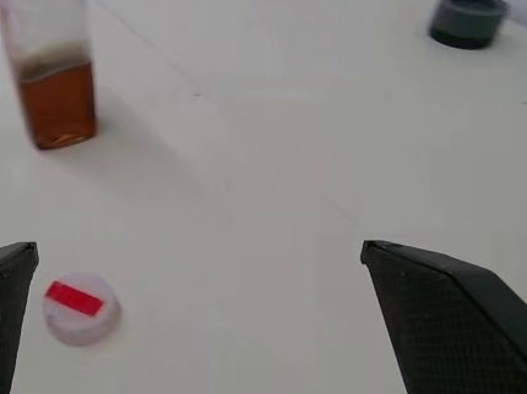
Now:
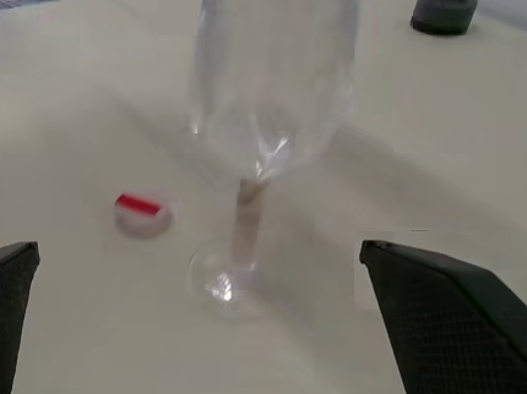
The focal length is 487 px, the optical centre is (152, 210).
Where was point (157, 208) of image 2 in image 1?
[100, 302]
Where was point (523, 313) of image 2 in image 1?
on the gripper
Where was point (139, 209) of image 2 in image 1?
[76, 306]
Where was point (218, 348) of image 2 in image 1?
out of view
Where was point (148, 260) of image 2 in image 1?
[86, 374]
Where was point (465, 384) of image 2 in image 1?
on the gripper
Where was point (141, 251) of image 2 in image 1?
[78, 359]
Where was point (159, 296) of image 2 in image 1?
out of view
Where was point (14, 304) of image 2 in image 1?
on the gripper
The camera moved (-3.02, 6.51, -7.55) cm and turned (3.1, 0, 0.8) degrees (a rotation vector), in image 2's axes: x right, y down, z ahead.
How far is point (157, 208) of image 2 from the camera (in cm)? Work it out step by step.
In image 1: (100, 302)
Lens distortion: small
Without the rotation = (100, 302) rotated by (-3.1, 0, -0.8) degrees = (101, 330)
Disparity in y = 330 - 208 = 122 px
Pixels from centre = 330 - 210 = 120 px
Depth = (focal length · move down - pixels from centre · move ahead) / disparity = (487 · 6.51 - 120 · (-7.55)) / 122 = (3170.37 - (-906)) / 122 = 4076.37 / 122 = 33.4 cm
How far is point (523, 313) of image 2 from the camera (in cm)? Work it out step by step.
In image 1: it moves with the camera, so can't triangulate
Depth by eye ≈ 6.7 cm
